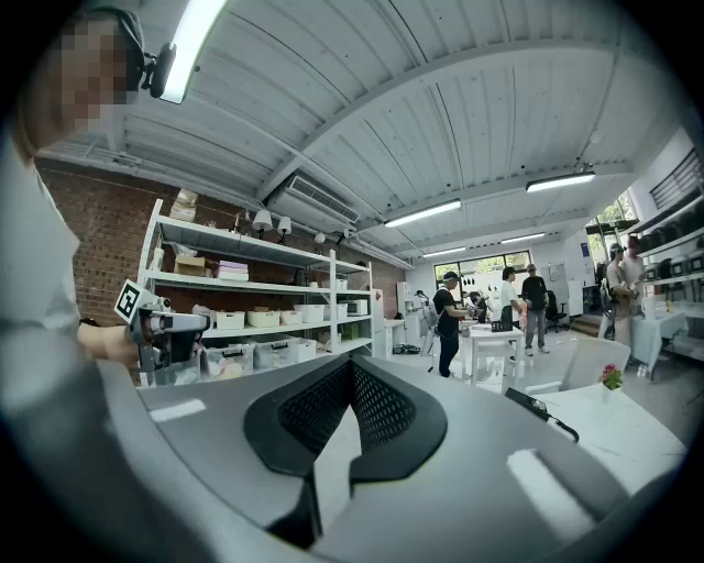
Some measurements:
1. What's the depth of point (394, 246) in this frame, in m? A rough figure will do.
Point (394, 246) has a depth from the camera of 5.05 m.
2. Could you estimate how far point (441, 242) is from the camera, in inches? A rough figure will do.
The estimated depth of point (441, 242) from the camera is 164 in.
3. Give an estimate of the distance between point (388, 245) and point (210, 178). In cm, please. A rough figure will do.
A straight line from point (388, 245) to point (210, 178) would be 450 cm long.
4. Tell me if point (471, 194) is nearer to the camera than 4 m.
yes
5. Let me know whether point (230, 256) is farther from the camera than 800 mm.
yes
